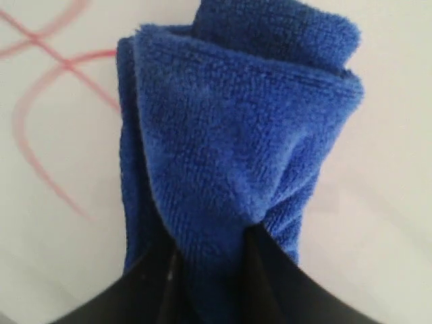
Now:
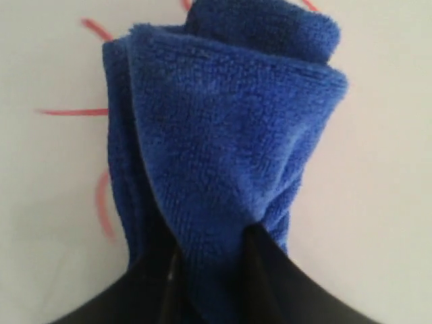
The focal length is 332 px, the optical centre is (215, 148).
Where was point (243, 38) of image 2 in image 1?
moved
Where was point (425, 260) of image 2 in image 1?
out of view
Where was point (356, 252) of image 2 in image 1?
[357, 191]
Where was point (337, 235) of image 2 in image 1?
[330, 174]
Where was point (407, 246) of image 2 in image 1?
[425, 182]
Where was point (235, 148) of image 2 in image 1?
moved
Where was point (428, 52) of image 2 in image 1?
out of view
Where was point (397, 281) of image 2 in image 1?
[418, 223]
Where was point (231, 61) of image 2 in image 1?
moved
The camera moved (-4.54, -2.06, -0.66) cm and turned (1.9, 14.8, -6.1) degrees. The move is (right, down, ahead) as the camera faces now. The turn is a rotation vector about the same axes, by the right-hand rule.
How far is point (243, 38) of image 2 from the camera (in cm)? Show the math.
Match in image 1: it moved, so can't triangulate
Depth by eye ≈ 9.5 cm
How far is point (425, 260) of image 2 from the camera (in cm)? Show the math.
Match in image 1: out of view, so can't triangulate
Depth by eye ≈ 16.3 cm
